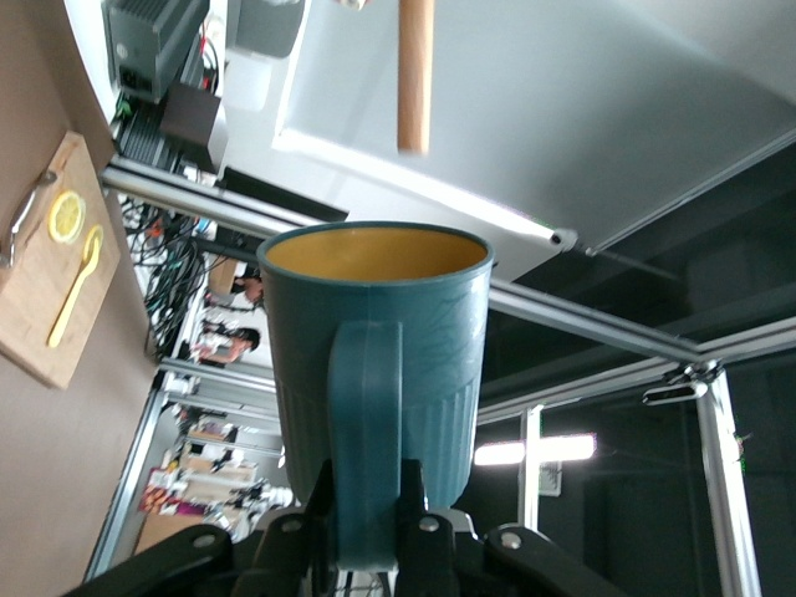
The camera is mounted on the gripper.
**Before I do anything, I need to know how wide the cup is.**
~0.064 metres

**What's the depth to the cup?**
~0.129 metres

